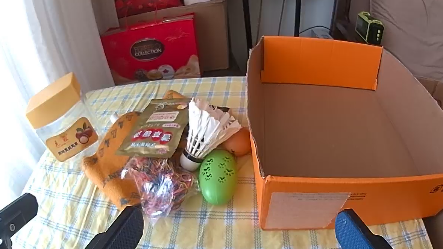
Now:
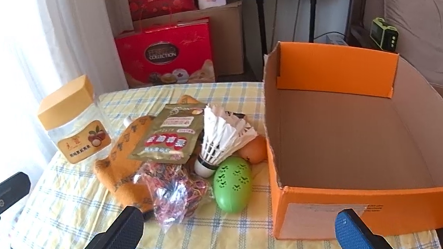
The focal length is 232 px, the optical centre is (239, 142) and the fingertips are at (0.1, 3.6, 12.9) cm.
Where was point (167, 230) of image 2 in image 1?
[154, 223]
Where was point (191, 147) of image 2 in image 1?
[177, 141]
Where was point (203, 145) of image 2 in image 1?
[188, 138]
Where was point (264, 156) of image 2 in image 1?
[248, 148]
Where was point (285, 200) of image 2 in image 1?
[268, 189]
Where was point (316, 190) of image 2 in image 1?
[299, 179]
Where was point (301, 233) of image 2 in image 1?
[287, 222]
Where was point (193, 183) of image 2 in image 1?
[179, 177]
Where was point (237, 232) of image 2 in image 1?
[224, 223]
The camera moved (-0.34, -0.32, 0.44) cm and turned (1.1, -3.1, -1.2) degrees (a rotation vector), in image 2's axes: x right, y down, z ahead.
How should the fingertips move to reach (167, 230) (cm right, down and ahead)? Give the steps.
Same point in image 1: (154, 223)
Lens distortion: too large to triangulate
Estimated depth ≈ 21.8 cm
Right of the camera ≈ -7.4 cm
Down from the camera ≈ 9.0 cm
Offset = (right, down, depth) − fingertips = (-7.4, 9.0, 21.8) − (0.1, 3.6, 12.9) = (-7.5, 5.4, 8.9) cm
Between the fingers? no
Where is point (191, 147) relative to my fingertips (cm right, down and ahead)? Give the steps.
Same point in image 1: (177, 141)
Lens distortion: small
Corrected for the turn = (177, 141) rotated by (-1.1, 3.1, 1.2) degrees = (190, 144)
Parallax in y = 144 − 147 = -3 px, too small to triangulate
Estimated depth ≈ 26.6 cm
Right of the camera = (x − centre x) × depth ÷ focal length = (191 − 239) × 26.6 ÷ 232 = -5.5 cm
Down from the camera = (y − centre y) × depth ÷ focal length = (147 − 142) × 26.6 ÷ 232 = 0.6 cm
Offset = (right, down, depth) − fingertips = (-5.5, 0.6, 26.6) − (0.1, 3.6, 12.9) = (-5.6, -3.0, 13.7) cm
Between the fingers? no
